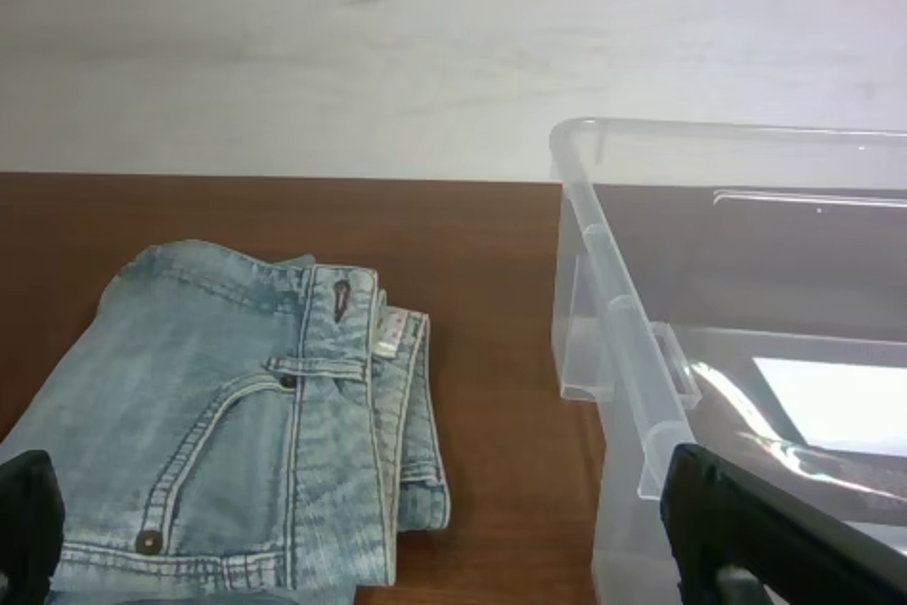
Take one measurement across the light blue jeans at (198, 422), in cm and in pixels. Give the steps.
True span: about 19.7 cm
Edge pixels: (20, 422), (433, 422)
Span in pixels = 433 - 20 = 413 px
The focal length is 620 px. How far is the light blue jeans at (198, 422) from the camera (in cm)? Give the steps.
Distance = focal length * true span / span in pixels = 620 * 19.7 / 413 = 29.6 cm
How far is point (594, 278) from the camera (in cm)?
21.9
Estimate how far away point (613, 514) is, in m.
0.237
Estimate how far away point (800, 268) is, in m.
0.371
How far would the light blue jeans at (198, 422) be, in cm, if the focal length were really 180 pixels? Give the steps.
Distance = focal length * true span / span in pixels = 180 * 19.7 / 413 = 8.6 cm
